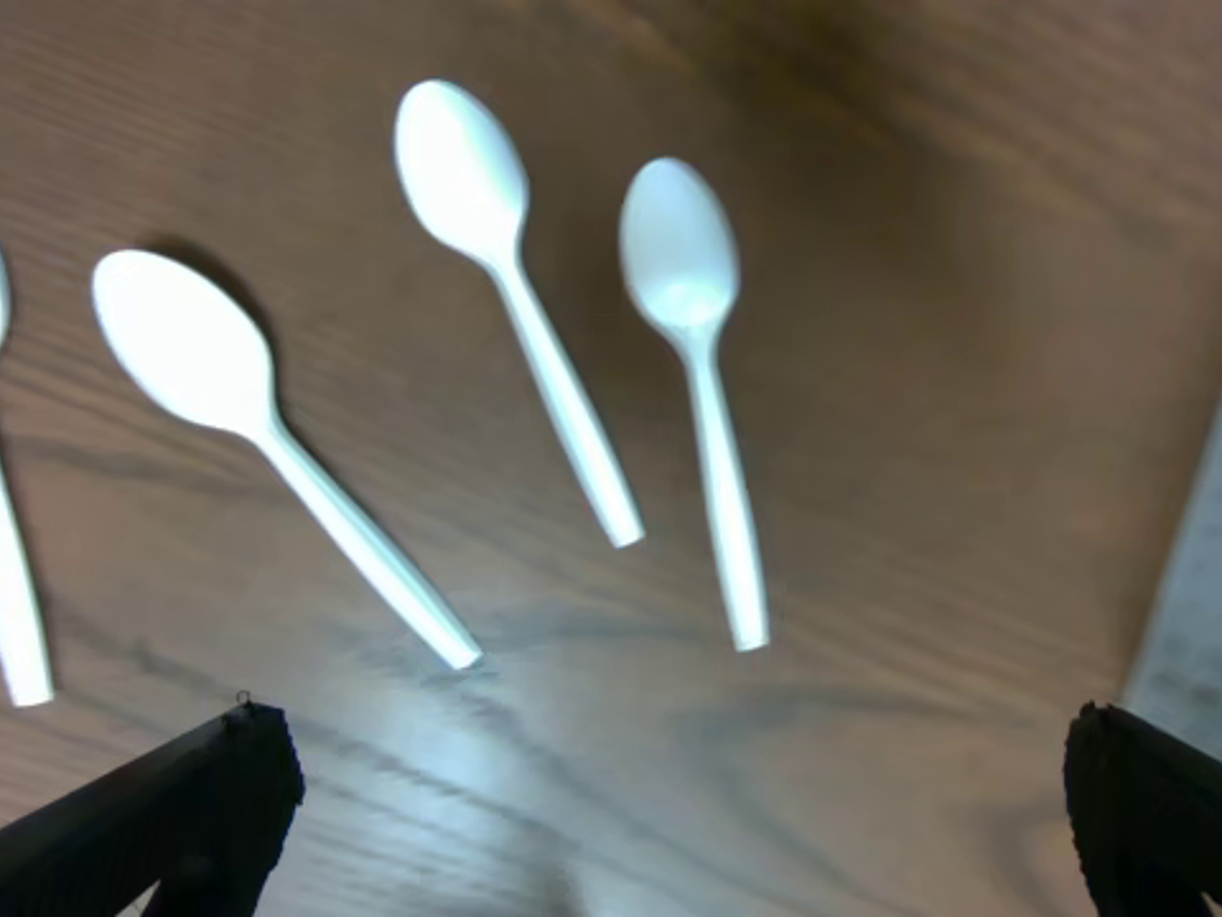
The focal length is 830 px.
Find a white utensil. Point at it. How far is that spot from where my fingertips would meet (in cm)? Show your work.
Where the fingertips would meet: pixel (662, 753), depth ~ 9.5 cm
White utensil: pixel (187, 342), depth ~ 26.2 cm
Forward = object depth - fingertip depth = 26.2 - 9.5 = 16.7 cm
Right of the fingertips ~ -15.4 cm
Down from the fingertips ~ -7.2 cm
Total distance = sqrt(forward**2 + right**2 + down**2) = sqrt(16.7**2 + (-15.4)**2 + (-7.2)**2) = 23.8 cm
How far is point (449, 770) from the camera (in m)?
0.277
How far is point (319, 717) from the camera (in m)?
0.273
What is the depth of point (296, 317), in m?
0.271
